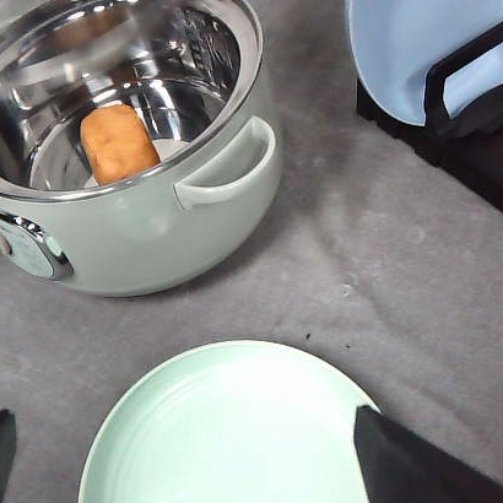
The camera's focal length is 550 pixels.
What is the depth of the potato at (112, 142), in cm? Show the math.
Actual span ≈ 4.8 cm
Opposite edges: (86, 154), (145, 128)
Apparent span = √((145 - 86)² + (154 - 128)²) = 64 px
Distance from the camera = focal length · actual span / apparent span = 550 · 4.8 / 64 = 41.2 cm
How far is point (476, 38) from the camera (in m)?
0.41
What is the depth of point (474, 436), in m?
0.34
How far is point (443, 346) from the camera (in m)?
0.37
